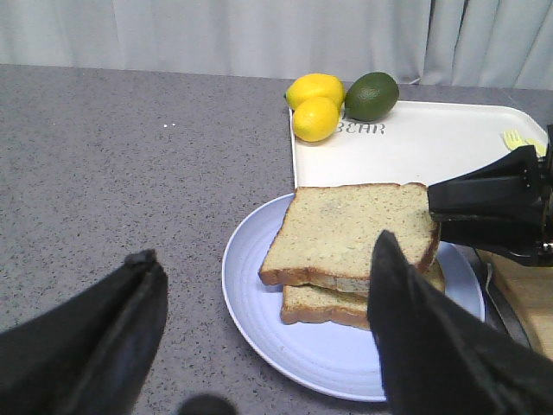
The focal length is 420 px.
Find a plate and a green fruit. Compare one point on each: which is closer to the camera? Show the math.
Plate: pixel (285, 338), depth: about 34.8 cm
Green fruit: pixel (371, 94), depth: about 60.5 cm
Comparison: 34.8 < 60.5
Closer: plate
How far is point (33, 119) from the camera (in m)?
0.593
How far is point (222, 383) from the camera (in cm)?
32.0
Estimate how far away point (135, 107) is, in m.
0.636
